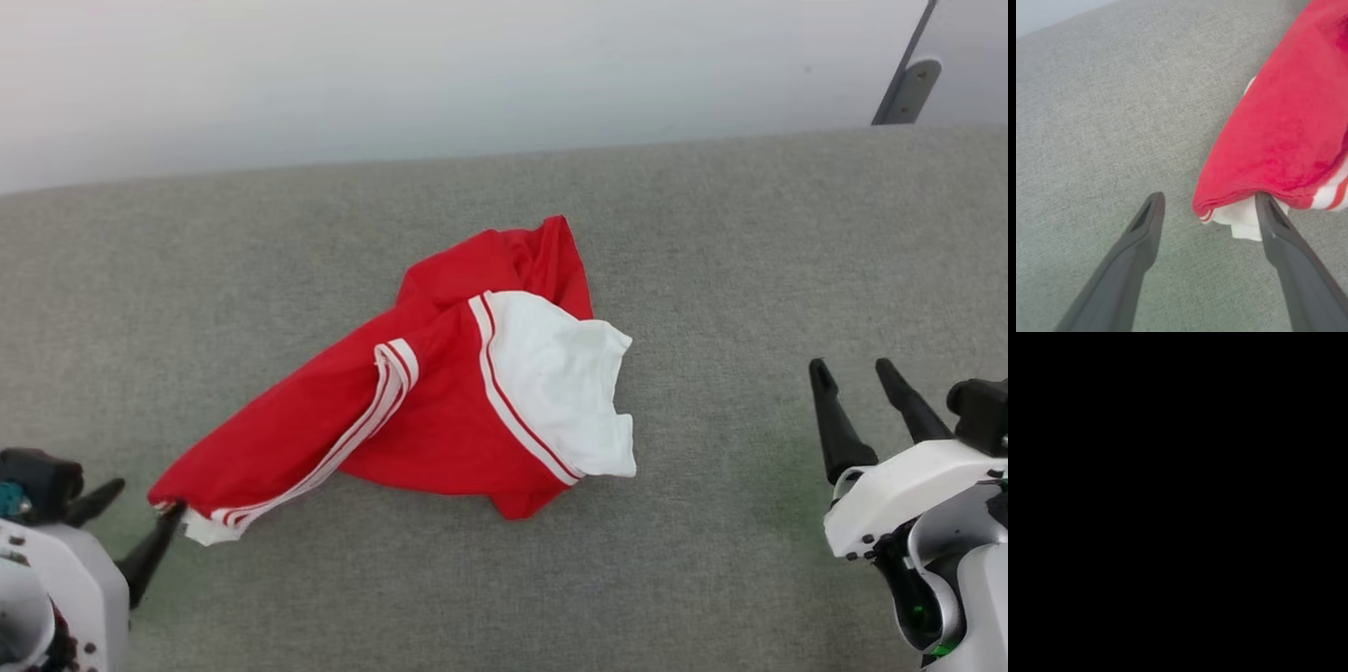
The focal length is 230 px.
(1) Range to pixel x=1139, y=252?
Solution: 0.078 metres
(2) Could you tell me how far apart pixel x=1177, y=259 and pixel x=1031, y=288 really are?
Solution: 0.104 metres
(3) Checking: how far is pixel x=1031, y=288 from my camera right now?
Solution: 0.171 metres
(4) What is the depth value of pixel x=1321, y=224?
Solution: 0.145 metres
